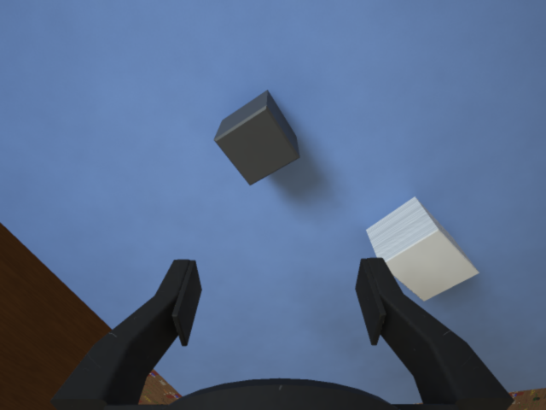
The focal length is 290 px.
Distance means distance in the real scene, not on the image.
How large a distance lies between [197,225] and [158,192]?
0.041 m

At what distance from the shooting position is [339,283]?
0.283 m

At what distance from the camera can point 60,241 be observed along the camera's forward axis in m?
0.254

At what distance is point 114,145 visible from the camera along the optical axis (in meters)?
0.204

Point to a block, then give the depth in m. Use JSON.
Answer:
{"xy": [258, 138], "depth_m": 0.163}

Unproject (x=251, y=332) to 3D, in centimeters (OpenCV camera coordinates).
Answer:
(-2.4, 14.3, 33.0)

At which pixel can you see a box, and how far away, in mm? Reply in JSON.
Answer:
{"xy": [420, 250], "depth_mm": 204}

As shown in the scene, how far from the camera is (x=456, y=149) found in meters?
0.205

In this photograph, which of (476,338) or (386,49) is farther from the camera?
(476,338)

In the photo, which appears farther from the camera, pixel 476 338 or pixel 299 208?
pixel 476 338

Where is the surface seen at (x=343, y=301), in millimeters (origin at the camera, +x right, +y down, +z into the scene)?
(71, 97, 299)

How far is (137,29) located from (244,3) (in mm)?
61

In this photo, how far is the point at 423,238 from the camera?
0.651 feet

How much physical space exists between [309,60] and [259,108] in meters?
0.046

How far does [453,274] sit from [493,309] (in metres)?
0.142

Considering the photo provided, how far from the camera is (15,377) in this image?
473 millimetres

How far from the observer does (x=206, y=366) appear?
0.373 m

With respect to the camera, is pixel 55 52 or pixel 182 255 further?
pixel 182 255

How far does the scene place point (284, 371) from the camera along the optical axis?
37.9 centimetres
